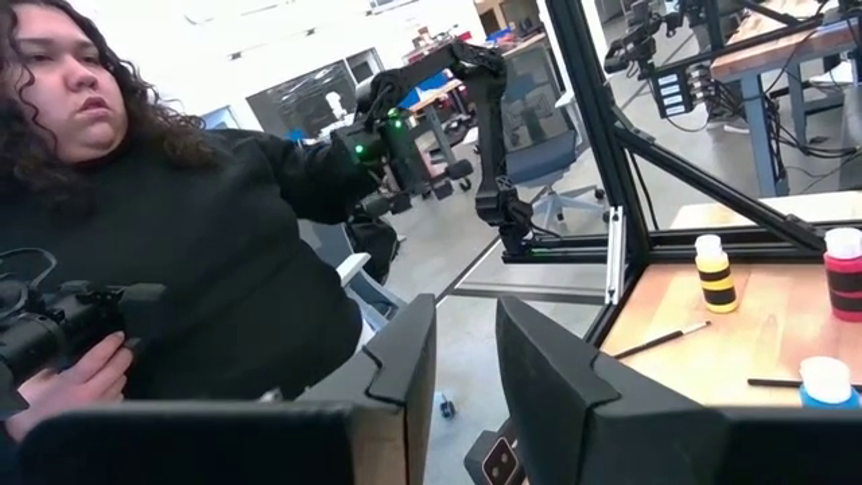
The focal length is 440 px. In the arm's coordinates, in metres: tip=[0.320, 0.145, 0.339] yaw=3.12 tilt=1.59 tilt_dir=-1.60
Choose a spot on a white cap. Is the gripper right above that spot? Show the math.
White cap: pixel (824, 371)
Going straight down, the gripper lands: below the picture
Offset right in the picture ≈ 0.197 m
Offset up in the picture ≈ 0.178 m
Picture right, in the arm's axes = (cos(yaw), sin(yaw)) = (cos(3.12), sin(3.12)) = (-1.000, 0.022)
Picture up, in the arm's axes = (-sin(yaw), cos(yaw)) = (-0.022, -1.000)
Move = offset right × picture right + offset up × picture up = 0.197 × (-1.000, 0.022) + 0.178 × (-0.022, -1.000) = (-0.201, -0.174) m
Target = tip + move = (0.320, 0.145) + (-0.201, -0.174) = (0.119, -0.029) m
Distance to move = √((-0.201)² + (-0.174)²) = 0.266 m
Lined up (within 0.02 m)? 0.266 ≥ 0.02, so no
